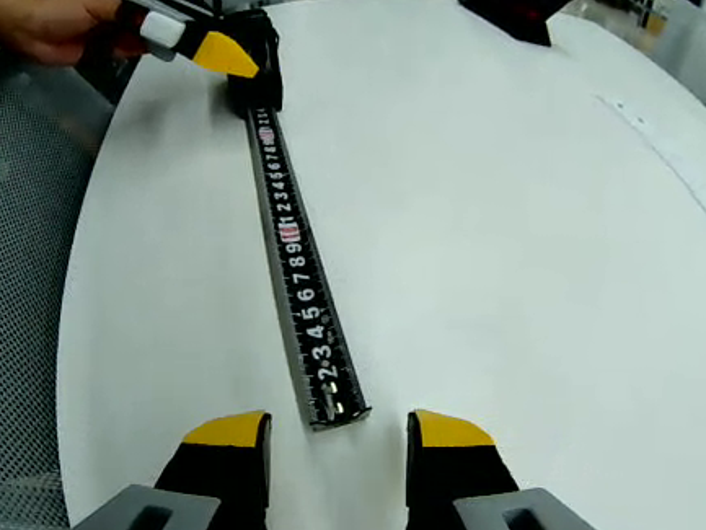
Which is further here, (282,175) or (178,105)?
(178,105)

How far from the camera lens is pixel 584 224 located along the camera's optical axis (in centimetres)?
19.9

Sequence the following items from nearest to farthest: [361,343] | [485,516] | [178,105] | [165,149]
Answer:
[485,516] → [361,343] → [165,149] → [178,105]

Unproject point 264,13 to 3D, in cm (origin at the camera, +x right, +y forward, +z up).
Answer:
(-7.3, 22.9, 21.2)

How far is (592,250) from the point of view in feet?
0.617

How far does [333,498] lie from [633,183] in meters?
0.319

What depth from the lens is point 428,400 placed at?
0.484ft

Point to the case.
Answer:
(256,56)

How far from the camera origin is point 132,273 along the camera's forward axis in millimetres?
183

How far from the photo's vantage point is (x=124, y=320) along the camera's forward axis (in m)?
0.165

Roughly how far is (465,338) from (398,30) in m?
0.423

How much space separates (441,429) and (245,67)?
250 millimetres

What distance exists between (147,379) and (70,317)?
0.259 ft

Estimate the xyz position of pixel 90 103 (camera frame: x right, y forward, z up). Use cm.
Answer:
(-29.7, 27.5, 17.8)

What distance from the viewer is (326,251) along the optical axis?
19.2 centimetres

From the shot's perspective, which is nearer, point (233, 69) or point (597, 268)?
point (597, 268)

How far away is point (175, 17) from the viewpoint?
172 mm

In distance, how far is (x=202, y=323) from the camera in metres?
0.167
